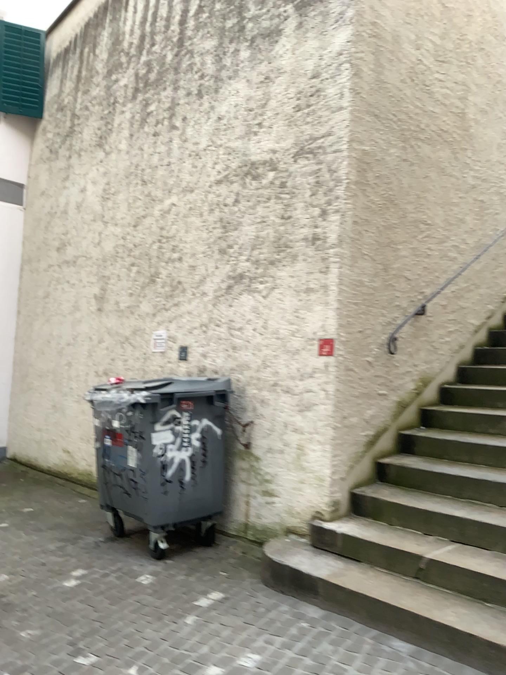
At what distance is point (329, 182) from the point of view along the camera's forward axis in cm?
413

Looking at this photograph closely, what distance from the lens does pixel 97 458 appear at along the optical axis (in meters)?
4.76

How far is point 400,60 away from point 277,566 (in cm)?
392

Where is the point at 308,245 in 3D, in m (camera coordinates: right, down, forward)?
(0.41, -0.67, 4.23)

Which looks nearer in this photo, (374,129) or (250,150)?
(374,129)

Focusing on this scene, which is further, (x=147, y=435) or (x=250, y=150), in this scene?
(x=250, y=150)

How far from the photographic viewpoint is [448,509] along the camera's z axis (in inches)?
138

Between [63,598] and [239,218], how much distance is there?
3.16 metres

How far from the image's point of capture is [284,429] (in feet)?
13.9

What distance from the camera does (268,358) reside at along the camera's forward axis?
175 inches

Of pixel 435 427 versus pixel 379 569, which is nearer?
pixel 379 569

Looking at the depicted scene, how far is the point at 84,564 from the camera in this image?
4.12 m

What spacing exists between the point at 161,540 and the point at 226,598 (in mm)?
940

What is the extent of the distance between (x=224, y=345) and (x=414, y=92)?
8.52 feet

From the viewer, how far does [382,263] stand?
14.2 feet

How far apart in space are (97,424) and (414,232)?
3070 millimetres

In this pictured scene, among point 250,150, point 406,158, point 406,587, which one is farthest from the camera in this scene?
point 250,150

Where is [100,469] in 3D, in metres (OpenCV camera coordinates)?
(-1.29, 1.12, 4.73)

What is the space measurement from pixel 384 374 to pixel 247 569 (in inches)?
68.4

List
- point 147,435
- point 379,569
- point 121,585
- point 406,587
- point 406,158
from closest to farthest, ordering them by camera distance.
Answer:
1. point 406,587
2. point 379,569
3. point 121,585
4. point 147,435
5. point 406,158

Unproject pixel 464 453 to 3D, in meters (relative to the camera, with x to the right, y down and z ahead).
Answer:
(1.54, 0.86, 4.14)

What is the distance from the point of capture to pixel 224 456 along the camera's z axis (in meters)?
4.64

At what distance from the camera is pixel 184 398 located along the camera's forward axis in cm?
427
